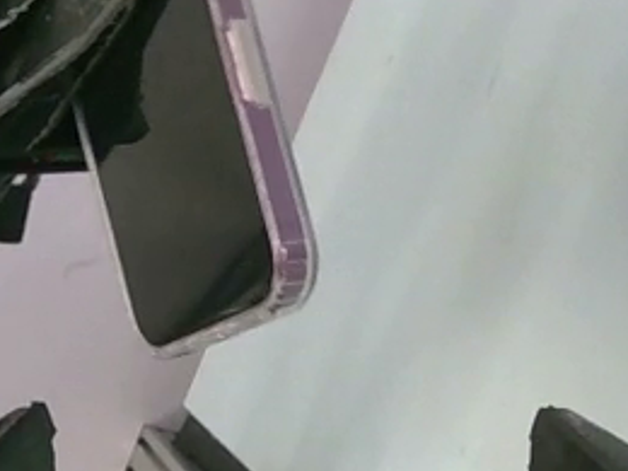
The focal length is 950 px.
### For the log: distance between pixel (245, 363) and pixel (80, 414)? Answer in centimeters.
18.4 cm

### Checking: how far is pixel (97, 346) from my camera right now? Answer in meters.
0.832 m

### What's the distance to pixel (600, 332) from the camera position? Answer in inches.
18.2 in

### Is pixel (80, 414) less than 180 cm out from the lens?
yes

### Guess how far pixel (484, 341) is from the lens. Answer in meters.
0.528 m

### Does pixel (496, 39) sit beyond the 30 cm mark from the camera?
yes

